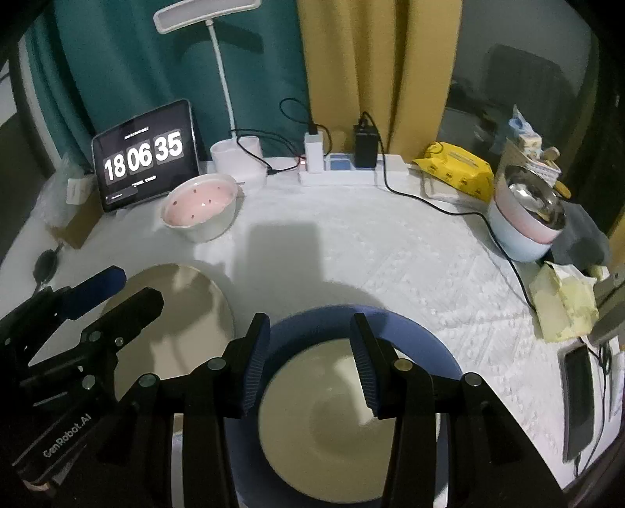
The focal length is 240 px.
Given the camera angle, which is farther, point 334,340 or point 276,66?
point 276,66

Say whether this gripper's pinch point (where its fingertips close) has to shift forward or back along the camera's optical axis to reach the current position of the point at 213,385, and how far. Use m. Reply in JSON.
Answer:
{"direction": "back", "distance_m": 0.064}

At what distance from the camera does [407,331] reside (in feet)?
0.507

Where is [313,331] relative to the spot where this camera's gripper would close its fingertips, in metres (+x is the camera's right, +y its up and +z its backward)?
(0.001, -0.019, -0.038)

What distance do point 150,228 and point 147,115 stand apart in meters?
0.227

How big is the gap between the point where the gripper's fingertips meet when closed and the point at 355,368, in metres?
0.060

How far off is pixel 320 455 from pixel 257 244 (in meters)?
0.259

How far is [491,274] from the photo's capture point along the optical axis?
0.833 ft

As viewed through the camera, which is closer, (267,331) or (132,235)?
(267,331)

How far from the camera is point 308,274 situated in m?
0.281

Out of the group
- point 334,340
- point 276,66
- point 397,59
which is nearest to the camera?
point 334,340

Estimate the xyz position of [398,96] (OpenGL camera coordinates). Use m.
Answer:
(0.150, 0.269, -0.324)

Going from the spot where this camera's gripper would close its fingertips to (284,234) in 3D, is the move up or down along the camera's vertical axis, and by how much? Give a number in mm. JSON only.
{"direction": "up", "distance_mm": 64}

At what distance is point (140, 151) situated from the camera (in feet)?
1.147

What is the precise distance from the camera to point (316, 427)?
135 mm

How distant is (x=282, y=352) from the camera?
6.42 inches

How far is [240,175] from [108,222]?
1.044ft

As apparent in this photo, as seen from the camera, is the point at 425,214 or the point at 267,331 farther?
the point at 425,214

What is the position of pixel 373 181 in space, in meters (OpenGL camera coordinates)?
(0.106, 0.122, -0.380)

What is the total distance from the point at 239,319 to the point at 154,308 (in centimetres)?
14.5

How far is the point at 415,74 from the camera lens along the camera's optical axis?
0.259 m

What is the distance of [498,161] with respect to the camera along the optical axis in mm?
346

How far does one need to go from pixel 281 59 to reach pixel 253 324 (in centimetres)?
43.7

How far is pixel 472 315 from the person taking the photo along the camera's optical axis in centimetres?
22.5

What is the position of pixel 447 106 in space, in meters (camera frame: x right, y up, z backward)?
(0.372, 0.402, -0.483)

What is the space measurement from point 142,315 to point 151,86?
503mm

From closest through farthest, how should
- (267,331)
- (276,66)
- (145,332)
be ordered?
(267,331)
(145,332)
(276,66)
